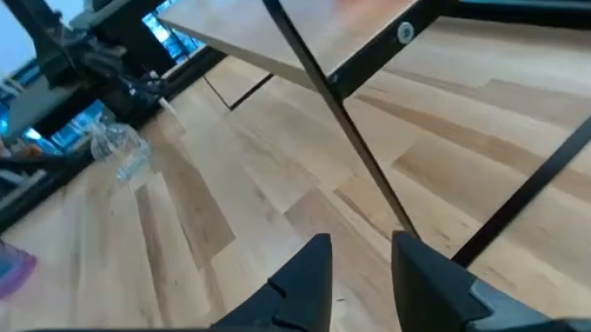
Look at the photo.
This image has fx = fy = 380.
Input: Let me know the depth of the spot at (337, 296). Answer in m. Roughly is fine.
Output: About 0.24 m.
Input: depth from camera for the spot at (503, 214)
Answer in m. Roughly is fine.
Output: About 0.22 m from the camera.
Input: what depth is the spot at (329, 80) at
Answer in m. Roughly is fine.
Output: 0.13 m.
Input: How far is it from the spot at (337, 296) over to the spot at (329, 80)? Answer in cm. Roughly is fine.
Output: Roughly 16 cm.
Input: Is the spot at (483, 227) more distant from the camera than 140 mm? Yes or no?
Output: Yes.
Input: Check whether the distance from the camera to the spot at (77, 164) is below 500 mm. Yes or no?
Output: No.
